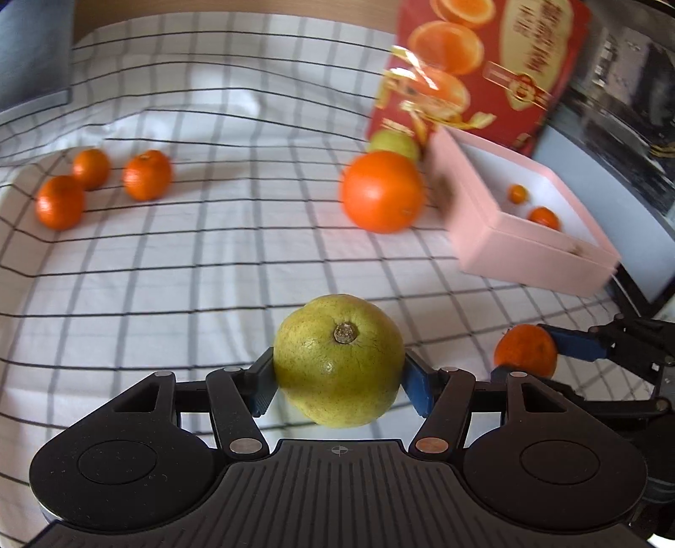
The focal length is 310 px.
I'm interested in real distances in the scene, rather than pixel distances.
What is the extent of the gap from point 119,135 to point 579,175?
60.1 cm

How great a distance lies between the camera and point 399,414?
0.164m

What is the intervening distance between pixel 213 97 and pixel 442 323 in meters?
0.335

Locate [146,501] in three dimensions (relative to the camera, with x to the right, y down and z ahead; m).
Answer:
(-0.035, 0.040, 0.038)

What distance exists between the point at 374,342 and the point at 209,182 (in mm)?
241

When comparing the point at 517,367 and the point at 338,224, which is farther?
the point at 338,224

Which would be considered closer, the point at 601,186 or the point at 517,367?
the point at 517,367

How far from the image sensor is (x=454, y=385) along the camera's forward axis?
0.285 feet

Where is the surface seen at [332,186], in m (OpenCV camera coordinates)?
(-0.005, -0.092, 0.308)

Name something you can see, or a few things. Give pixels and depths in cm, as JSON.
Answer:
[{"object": "green pear", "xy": [337, 358], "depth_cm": 10.7}, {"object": "mandarin", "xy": [525, 352], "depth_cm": 14.9}]

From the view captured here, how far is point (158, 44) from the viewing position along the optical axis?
0.889 feet

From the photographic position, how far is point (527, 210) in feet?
1.262

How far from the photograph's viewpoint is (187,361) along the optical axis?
0.521ft

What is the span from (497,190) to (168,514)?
469 mm

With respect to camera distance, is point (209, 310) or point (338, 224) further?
point (338, 224)

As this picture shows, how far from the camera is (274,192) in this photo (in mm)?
281

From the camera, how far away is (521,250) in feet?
0.777

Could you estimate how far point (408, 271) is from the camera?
246mm
